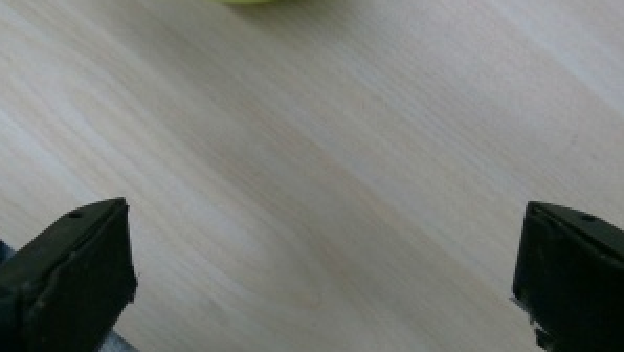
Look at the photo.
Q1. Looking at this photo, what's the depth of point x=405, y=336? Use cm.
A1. 17.8 cm

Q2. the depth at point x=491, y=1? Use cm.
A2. 17.4 cm

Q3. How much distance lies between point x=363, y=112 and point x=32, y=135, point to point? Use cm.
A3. 12.8 cm

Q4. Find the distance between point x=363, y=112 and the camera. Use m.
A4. 0.174 m

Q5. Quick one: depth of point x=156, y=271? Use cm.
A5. 17.3 cm

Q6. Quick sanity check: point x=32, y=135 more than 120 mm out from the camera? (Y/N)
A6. Y

